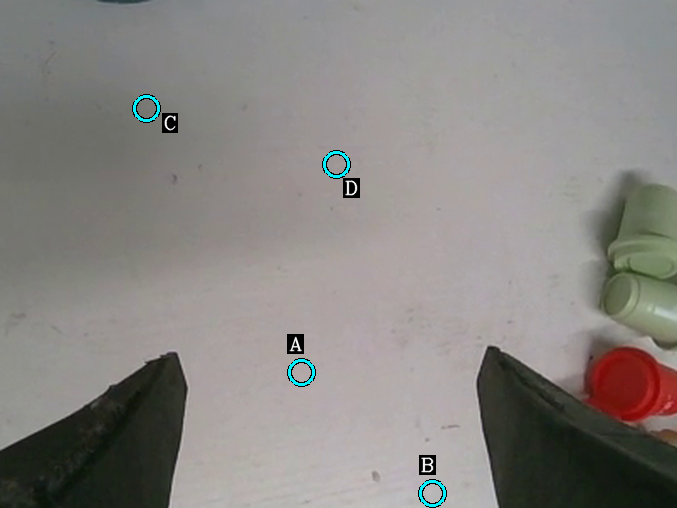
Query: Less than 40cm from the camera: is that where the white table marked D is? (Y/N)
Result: Y
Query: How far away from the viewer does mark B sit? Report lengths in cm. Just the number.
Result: 30.9
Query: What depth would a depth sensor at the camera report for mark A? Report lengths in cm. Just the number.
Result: 28.8
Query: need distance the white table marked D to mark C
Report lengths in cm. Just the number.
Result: 8.8
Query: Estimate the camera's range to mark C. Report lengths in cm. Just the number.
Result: 27.1
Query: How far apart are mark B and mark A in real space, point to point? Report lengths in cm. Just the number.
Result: 8.7
